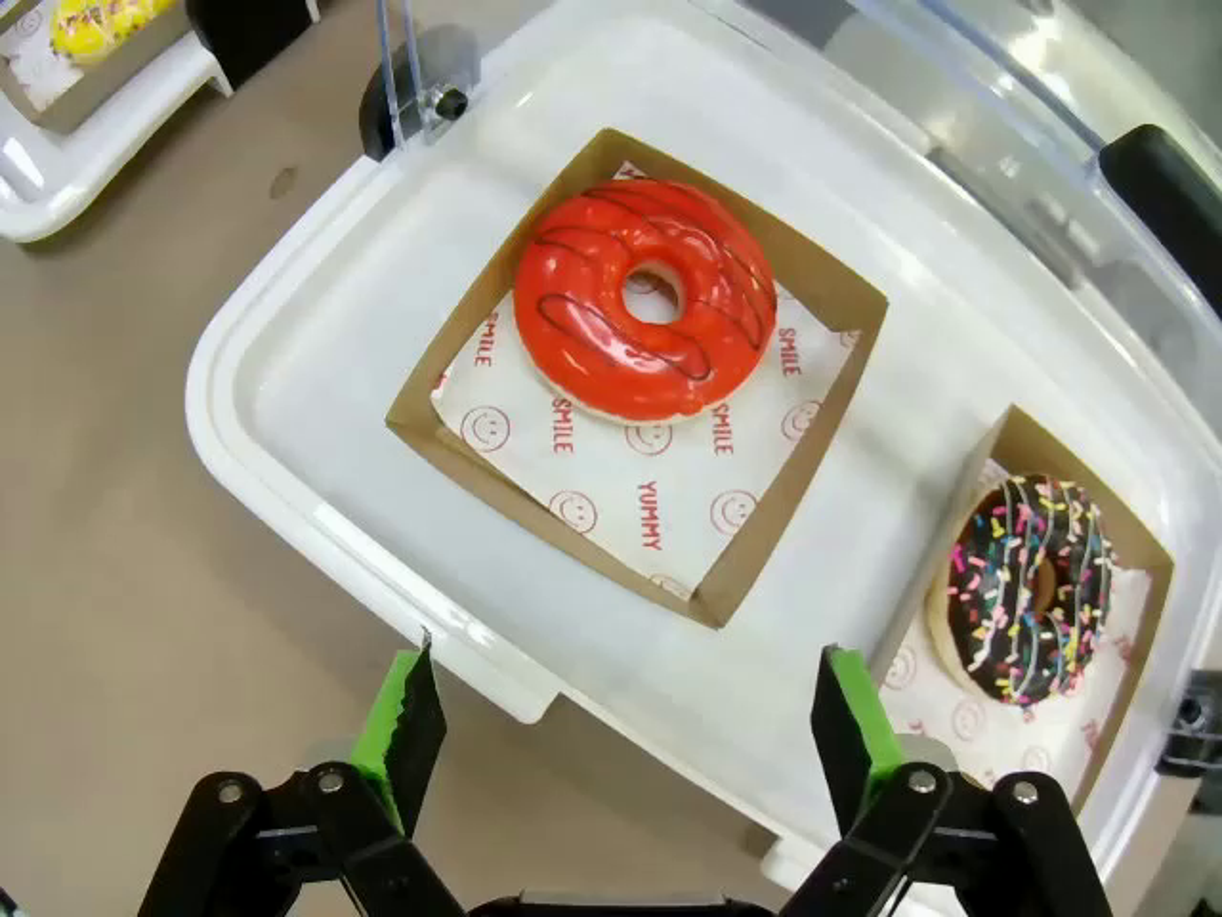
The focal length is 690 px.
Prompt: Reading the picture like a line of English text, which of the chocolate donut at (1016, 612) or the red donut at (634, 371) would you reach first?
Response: the red donut

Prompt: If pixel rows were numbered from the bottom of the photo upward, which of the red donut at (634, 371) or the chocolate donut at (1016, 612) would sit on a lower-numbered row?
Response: the chocolate donut

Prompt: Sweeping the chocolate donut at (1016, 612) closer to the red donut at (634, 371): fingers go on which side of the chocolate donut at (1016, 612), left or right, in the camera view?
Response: right

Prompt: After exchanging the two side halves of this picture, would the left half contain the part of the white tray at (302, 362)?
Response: no

